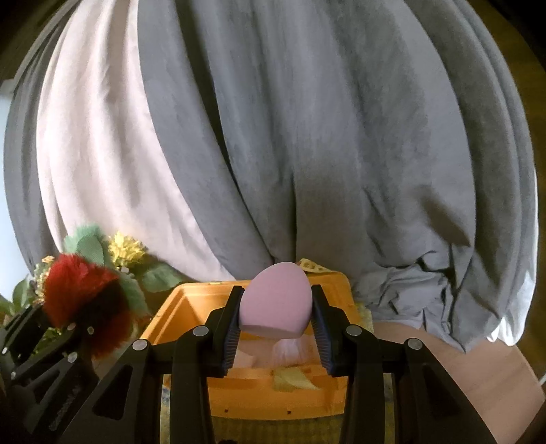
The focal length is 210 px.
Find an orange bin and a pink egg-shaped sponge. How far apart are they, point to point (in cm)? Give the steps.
Orange bin: at (234, 398), depth ≈ 23.4 cm
Pink egg-shaped sponge: at (275, 307), depth ≈ 9.4 cm
Difference in the image plane ≈ 21.2 cm
Depth difference = 23.4 − 9.4 = 14.0 cm
Straight-line distance = √(difference in the image plane² + depth difference²) = √(21.2² + 14.0²) = 25.4 cm
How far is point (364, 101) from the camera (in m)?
0.277
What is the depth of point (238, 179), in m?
0.314
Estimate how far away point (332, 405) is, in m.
0.206
